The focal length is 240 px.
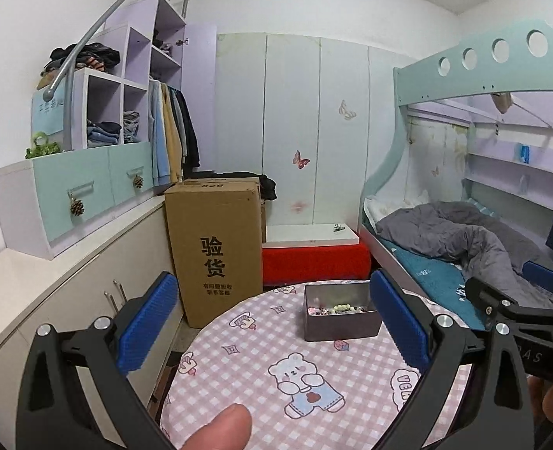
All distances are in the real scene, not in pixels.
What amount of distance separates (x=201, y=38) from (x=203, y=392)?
1864mm

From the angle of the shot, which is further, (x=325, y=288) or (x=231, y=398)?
(x=325, y=288)

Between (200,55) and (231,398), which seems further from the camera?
(200,55)

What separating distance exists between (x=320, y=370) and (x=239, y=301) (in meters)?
0.950

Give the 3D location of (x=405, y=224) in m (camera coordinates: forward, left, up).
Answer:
(1.426, -0.850, -0.009)

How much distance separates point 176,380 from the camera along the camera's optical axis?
0.297 m

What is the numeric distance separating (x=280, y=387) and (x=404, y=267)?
109.7 cm

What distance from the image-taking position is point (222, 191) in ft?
3.310

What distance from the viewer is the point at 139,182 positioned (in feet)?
3.071

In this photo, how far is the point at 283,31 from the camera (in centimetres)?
133.1

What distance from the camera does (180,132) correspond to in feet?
4.132

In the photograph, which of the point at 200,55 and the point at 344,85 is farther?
the point at 344,85

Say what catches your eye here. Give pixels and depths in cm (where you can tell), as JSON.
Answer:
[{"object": "tall cardboard box", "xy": [216, 252], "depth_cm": 111.9}, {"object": "pink checked cloth", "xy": [280, 388], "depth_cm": 30.3}, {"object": "pale green bead bracelet", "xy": [343, 307]}]

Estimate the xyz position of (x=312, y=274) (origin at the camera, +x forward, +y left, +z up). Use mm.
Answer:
(1588, -240, -331)

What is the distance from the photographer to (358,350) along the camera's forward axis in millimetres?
366

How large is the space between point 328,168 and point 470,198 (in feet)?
4.963

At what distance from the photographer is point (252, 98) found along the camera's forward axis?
150.6cm

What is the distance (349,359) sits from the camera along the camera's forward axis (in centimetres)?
35.0
